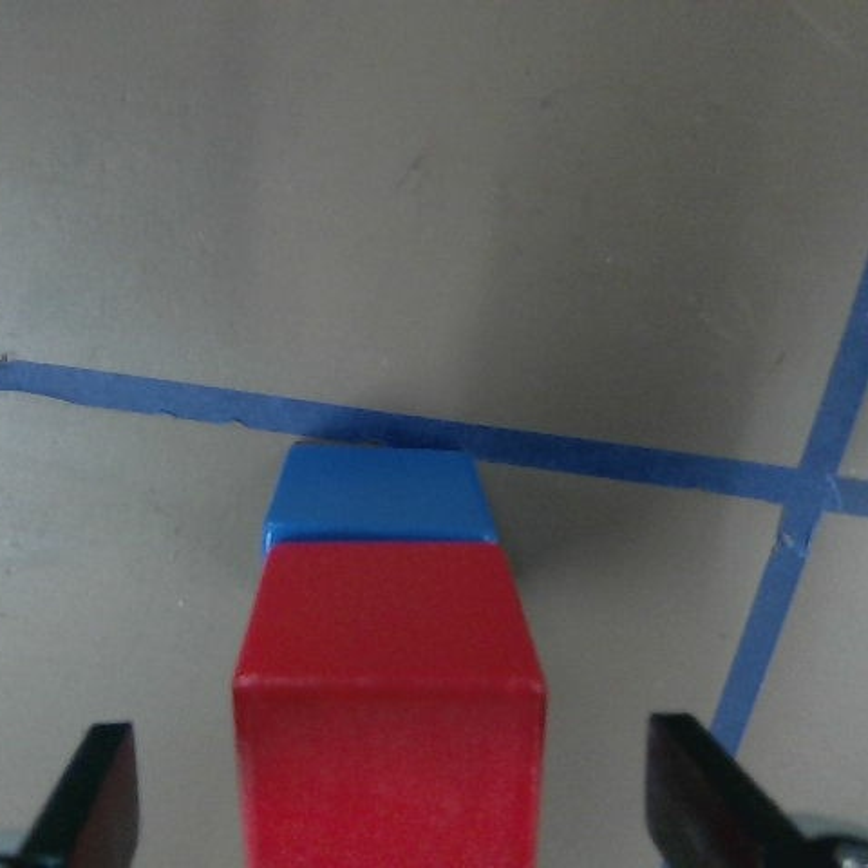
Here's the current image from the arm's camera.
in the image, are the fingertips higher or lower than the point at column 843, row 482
In the image, the fingertips appear lower than the point at column 843, row 482.

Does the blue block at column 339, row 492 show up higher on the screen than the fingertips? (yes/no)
Yes.

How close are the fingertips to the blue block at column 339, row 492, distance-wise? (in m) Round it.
I'd put it at 0.05 m.

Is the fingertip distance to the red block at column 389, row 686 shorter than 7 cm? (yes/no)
Yes.

